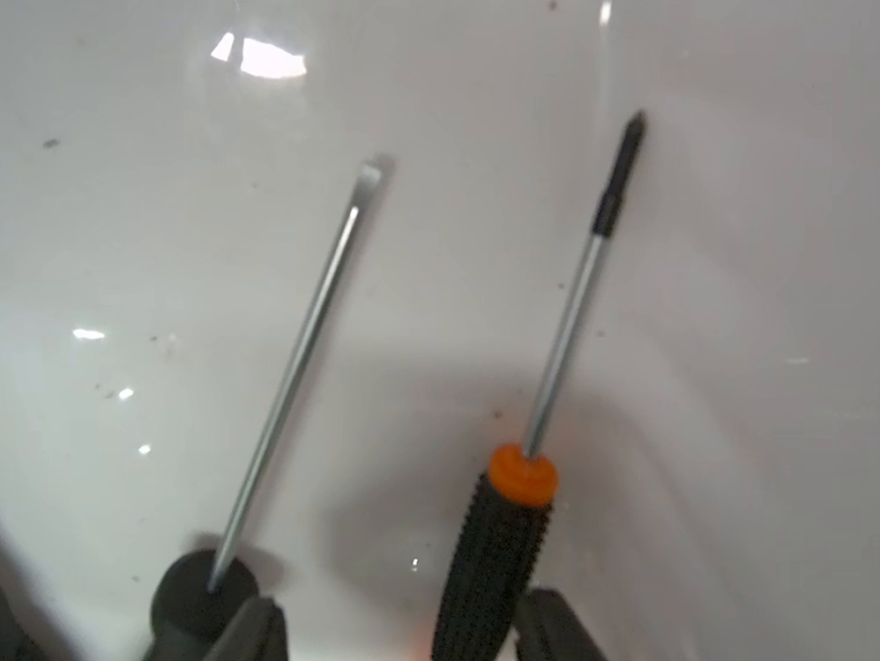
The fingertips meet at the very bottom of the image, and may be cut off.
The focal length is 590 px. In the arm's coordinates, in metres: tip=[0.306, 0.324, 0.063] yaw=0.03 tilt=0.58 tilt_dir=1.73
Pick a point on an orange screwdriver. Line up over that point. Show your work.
Orange screwdriver: pixel (486, 598)
Spot straight below the gripper: (413, 575)
Error right in the image: about 0.014 m
Error up in the image: about 0.001 m
Image right, in the arm's axes = (cos(yaw), sin(yaw)) = (cos(0.03), sin(0.03)) = (1.000, 0.030)
Image up, in the arm's axes = (-sin(yaw), cos(yaw)) = (-0.030, 1.000)
Move = error right * image right + error up * image up = 0.014 * (1.000, 0.030) + 0.001 * (-0.030, 1.000) = (0.014, 0.001) m
Target = tip + move = (0.306, 0.324) + (0.014, 0.001) = (0.320, 0.325) m
Distance to move = sqrt(0.014^2 + 0.001^2) = 0.014 m
Lined up before the move (within 0.02 m)? 0.014 < 0.02, so yes
